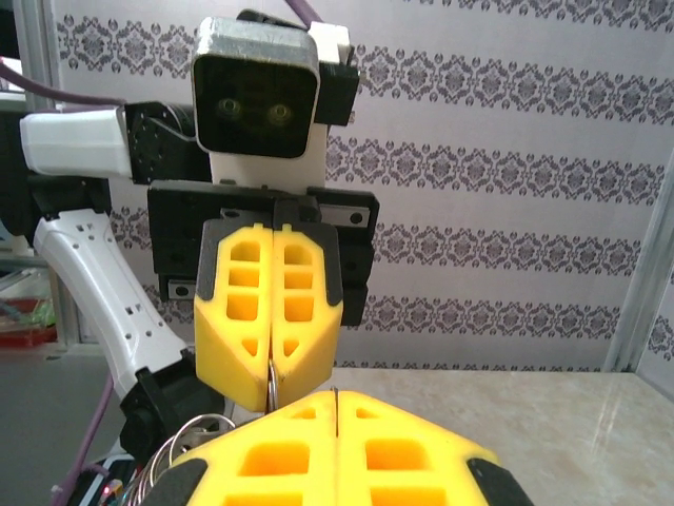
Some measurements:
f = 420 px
[INFO] deeper object, pixel (441, 290) vs pixel (452, 35): Pixel (441, 290).
[INFO] deeper object, pixel (24, 332) vs pixel (471, 424): Pixel (24, 332).
[INFO] deeper object, pixel (191, 336) vs pixel (74, 289): Pixel (191, 336).
[INFO] viewer distance to pixel (429, 124): 65.7 cm.
[INFO] pixel (74, 289) to pixel (24, 332) straight line: 39.1 cm.
